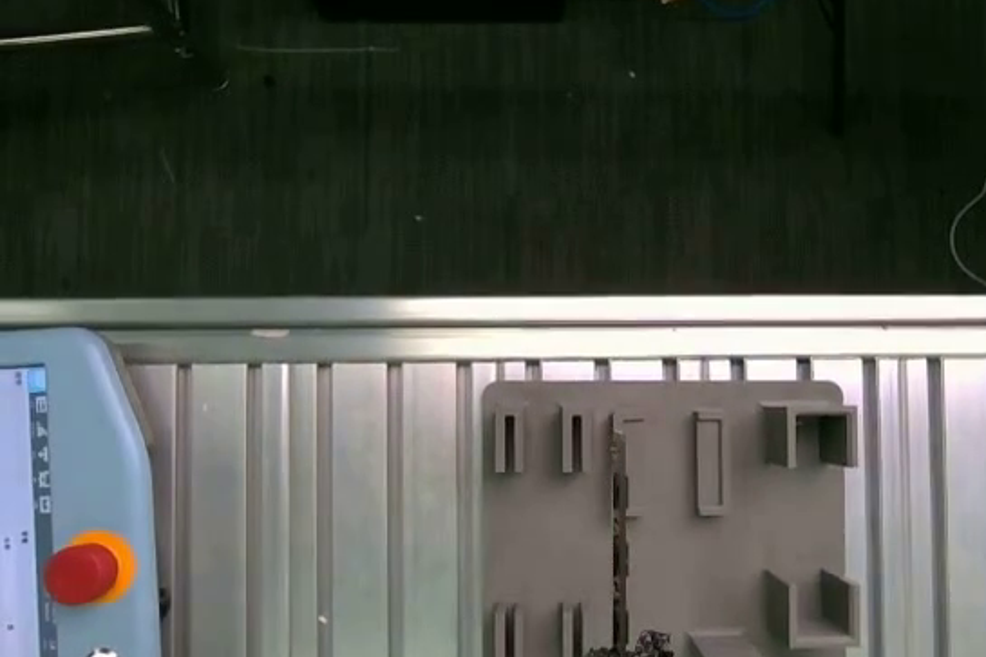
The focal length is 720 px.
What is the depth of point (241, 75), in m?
1.235
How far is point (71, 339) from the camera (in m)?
0.364
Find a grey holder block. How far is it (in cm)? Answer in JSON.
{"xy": [809, 616], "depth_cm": 40.7}
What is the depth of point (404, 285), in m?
1.234
